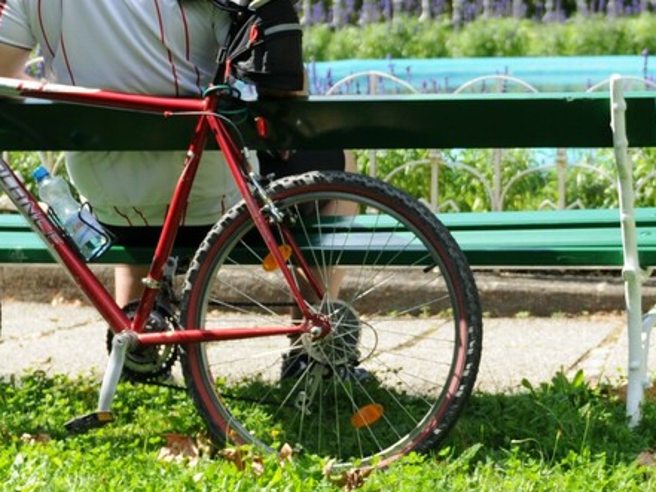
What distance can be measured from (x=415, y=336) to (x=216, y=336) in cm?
104

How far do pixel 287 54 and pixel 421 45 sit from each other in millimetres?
7697

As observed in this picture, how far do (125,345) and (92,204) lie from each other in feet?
1.51

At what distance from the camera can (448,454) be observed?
4.02 meters

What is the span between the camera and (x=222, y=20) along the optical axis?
4234 millimetres

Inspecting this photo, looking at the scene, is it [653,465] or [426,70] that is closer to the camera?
[653,465]

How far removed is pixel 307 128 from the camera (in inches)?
163

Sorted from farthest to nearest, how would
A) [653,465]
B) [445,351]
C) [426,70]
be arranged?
[426,70], [445,351], [653,465]

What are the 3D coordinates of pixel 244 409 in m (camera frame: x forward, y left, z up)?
(4.43, 0.20, -0.41)

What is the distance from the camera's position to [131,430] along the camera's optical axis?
4434mm

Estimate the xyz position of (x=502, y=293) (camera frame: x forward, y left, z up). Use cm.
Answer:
(595, -59, -16)

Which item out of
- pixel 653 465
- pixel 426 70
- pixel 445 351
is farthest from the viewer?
pixel 426 70

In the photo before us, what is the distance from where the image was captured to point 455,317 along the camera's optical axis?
12.9ft

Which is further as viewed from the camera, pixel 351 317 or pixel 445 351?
pixel 445 351

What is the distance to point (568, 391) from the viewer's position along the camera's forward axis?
4514 millimetres

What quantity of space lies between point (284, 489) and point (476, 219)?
43.6 inches

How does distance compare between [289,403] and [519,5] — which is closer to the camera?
[289,403]

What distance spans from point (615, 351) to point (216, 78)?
1851 mm

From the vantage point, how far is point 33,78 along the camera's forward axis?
4.38m

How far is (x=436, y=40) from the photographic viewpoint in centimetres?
1177

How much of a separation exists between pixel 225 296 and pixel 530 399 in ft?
4.43

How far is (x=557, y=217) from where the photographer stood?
4.62 meters

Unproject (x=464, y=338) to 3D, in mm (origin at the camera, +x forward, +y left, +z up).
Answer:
(3886, -302, -204)
